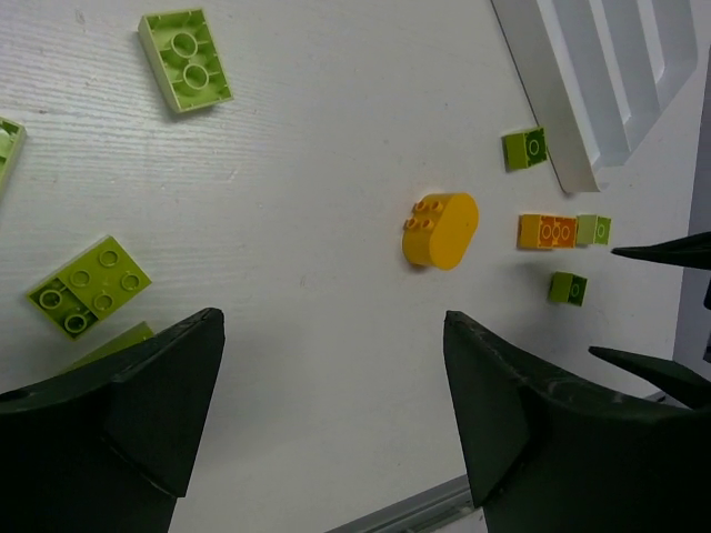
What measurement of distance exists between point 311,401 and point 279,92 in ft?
0.70

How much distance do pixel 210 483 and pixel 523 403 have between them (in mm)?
265

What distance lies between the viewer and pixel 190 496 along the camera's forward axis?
0.912 ft

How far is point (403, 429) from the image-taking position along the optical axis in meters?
0.37

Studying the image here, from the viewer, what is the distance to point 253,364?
291 mm

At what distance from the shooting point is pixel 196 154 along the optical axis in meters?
0.26

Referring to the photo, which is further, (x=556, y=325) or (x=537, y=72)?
(x=556, y=325)

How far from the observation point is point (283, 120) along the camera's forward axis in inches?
11.08

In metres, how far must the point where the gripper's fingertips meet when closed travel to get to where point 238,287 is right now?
0.14

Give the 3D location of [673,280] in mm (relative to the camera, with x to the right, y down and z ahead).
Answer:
(483, 14, 638)

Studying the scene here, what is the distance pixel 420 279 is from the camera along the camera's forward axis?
0.36m

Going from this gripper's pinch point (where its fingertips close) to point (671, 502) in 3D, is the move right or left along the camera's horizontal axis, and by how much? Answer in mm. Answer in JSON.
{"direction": "right", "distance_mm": 41}

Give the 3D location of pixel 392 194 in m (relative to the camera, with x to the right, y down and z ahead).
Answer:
(0.035, -0.058, 0.336)

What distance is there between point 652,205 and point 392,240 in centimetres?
44.3

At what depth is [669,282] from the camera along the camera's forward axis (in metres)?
0.63

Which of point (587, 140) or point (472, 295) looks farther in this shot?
point (587, 140)

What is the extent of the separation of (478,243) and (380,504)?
0.797 ft

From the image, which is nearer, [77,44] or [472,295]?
[77,44]

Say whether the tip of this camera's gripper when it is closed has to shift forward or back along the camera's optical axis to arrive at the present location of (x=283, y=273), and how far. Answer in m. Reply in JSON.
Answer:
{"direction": "forward", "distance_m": 0.145}

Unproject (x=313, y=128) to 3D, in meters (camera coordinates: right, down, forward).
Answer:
(-0.022, -0.096, 0.294)

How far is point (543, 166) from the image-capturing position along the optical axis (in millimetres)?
435

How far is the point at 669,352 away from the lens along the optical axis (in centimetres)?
66.0

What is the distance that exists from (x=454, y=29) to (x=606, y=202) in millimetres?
292

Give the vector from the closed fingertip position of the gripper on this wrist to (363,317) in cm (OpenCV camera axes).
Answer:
(1.8, 1.9, 18.6)

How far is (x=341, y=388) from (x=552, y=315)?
0.896 ft

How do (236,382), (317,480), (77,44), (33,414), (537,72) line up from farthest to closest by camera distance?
(537,72) → (317,480) → (236,382) → (77,44) → (33,414)

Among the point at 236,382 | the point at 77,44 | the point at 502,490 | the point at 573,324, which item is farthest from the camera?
the point at 573,324
